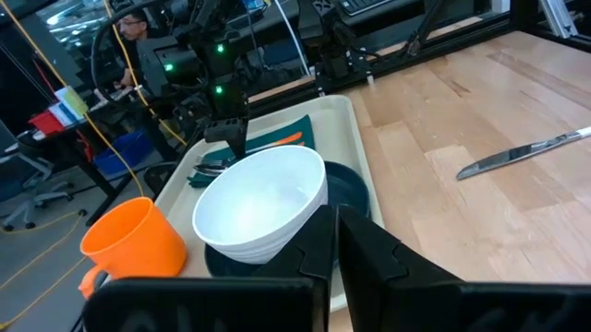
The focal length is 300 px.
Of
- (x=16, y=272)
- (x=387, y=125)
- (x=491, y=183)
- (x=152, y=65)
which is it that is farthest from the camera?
(x=16, y=272)

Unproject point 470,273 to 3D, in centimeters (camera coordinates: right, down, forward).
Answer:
(14.2, 8.6, 24.4)

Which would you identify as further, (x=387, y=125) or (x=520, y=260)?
(x=387, y=125)

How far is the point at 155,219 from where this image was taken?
0.34m

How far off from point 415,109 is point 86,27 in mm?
4025

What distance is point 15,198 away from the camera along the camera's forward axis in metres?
3.24

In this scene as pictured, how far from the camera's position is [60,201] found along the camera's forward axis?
3.19 m

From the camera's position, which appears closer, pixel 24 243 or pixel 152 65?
pixel 152 65

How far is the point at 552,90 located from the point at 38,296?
8.878 feet

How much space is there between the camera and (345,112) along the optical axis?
52.9 centimetres

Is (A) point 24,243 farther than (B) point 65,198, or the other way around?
(B) point 65,198

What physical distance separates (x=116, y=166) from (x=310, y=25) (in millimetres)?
3082

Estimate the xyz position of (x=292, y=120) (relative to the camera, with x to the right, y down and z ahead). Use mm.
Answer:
(-12, -98, 602)

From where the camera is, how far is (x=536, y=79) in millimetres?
428

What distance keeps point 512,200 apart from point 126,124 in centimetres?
397.8

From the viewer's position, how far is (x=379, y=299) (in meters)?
0.06

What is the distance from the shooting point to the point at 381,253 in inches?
2.72

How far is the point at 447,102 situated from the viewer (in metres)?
0.47

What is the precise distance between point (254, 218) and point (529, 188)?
11.29 inches

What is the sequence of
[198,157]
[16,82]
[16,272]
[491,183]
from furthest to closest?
1. [16,82]
2. [16,272]
3. [198,157]
4. [491,183]

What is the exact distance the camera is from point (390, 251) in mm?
70

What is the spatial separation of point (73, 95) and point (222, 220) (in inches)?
86.65

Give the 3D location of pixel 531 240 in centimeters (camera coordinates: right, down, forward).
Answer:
(19.7, 6.0, 25.0)
